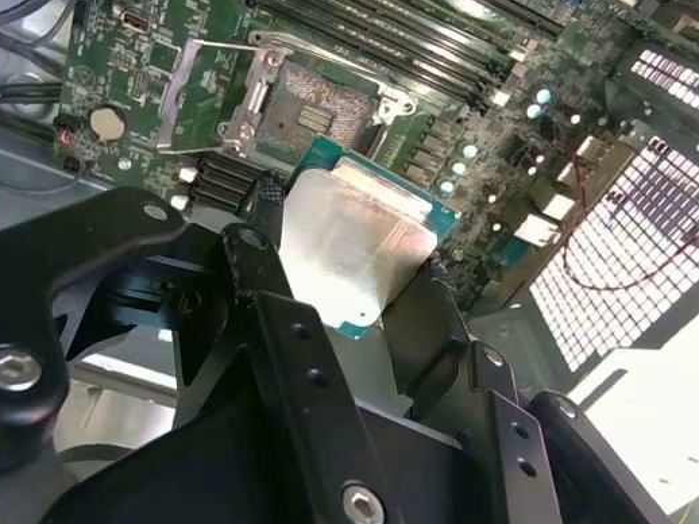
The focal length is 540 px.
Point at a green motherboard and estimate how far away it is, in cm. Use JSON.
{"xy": [456, 68], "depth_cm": 29.7}
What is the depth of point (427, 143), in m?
0.319
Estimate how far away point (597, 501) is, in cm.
9.8
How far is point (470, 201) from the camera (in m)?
0.346
